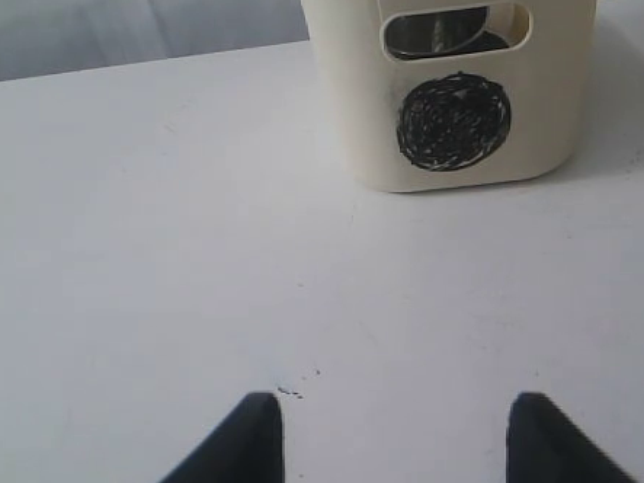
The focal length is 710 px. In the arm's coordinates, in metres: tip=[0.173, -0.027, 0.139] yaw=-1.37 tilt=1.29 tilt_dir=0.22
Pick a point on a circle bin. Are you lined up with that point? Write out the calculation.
Circle bin: at (457, 117)
Spot straight below the gripper: below the picture
Offset right in the picture ≈ 0.034 m
Offset up in the picture ≈ 0.295 m
Picture right, in the arm's axes = (cos(yaw), sin(yaw)) = (cos(-1.37), sin(-1.37)) = (0.199, -0.980)
Picture up, in the arm's axes = (-sin(yaw), cos(yaw)) = (0.980, 0.199)
Move = offset right · picture right + offset up · picture up = 0.034 · (0.199, -0.980) + 0.295 · (0.980, 0.199) = (0.296, 0.025) m
New position = tip + move = (0.173, -0.027) + (0.296, 0.025) = (0.469, -0.002) m
Length of the move = √(0.296² + 0.025²) = 0.297 m
Lined up (within 0.02 m)? 0.297 ≥ 0.02, so no
